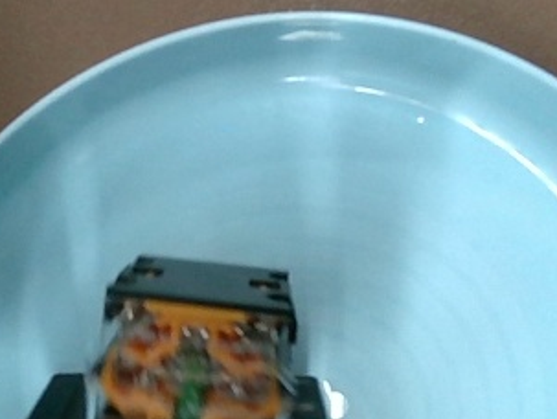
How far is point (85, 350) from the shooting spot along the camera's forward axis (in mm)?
161

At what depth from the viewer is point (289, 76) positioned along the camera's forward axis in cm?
14.9

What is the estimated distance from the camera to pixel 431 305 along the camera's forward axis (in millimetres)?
164

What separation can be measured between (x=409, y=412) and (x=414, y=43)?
0.274 ft

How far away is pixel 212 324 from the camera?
13.4 cm

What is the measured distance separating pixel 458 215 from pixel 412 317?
0.025 metres

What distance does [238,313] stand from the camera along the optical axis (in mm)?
135

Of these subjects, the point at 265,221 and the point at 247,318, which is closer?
the point at 247,318

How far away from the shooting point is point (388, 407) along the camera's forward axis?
168 mm

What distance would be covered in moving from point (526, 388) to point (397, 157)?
61 mm

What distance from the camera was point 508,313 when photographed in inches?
6.46

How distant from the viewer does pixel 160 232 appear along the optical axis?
0.158m

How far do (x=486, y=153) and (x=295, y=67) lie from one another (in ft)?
0.148

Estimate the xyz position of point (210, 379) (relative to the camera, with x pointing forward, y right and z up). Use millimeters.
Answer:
(132, -13, -31)

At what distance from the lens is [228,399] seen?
0.432ft

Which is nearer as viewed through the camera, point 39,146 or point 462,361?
point 39,146

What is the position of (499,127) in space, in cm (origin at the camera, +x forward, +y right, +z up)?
(15.2, 4.6, 1.7)

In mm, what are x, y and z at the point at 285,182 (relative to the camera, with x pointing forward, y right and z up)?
(157, 1, 6)

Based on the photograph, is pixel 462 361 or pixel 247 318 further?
pixel 462 361

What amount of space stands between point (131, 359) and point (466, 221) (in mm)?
78

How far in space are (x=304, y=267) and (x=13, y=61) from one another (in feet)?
0.260
